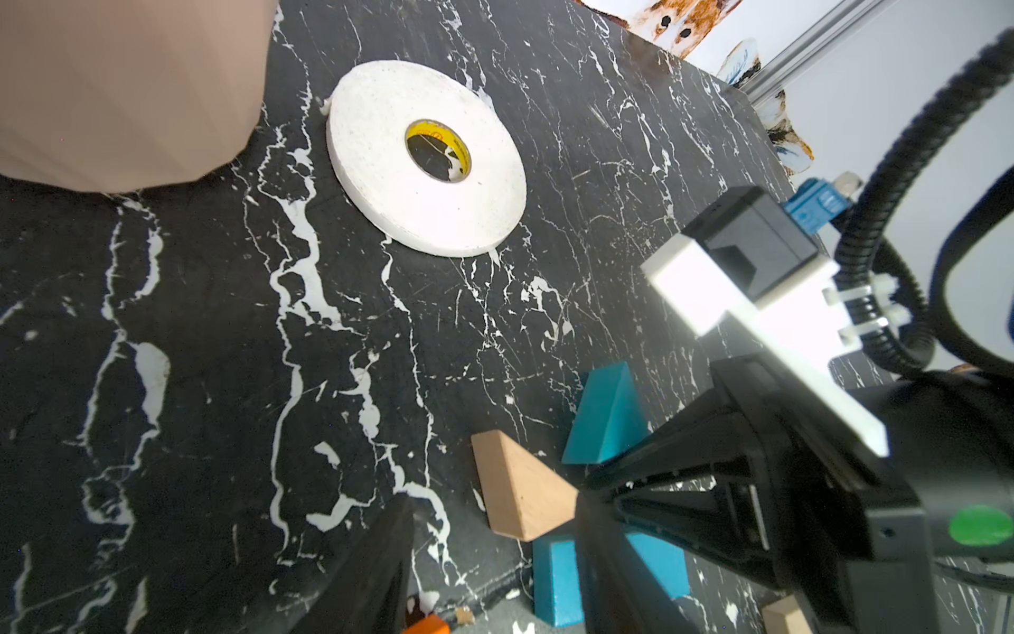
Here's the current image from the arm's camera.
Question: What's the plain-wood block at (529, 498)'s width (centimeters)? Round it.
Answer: 3 cm

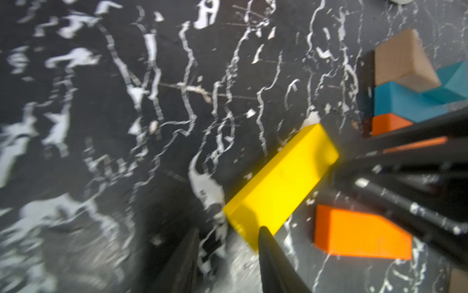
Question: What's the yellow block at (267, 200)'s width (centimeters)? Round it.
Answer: 3 cm

